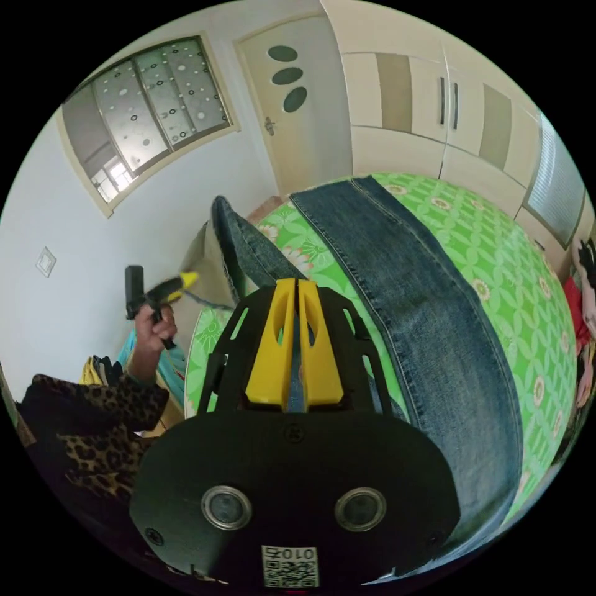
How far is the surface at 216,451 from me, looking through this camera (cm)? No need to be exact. 4 cm
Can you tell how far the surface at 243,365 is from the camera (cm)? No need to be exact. 7 cm
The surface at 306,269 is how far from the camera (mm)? 367 mm
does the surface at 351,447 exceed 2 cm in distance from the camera Yes
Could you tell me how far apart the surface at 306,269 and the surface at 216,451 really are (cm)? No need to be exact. 35 cm
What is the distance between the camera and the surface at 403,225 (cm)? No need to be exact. 37 cm
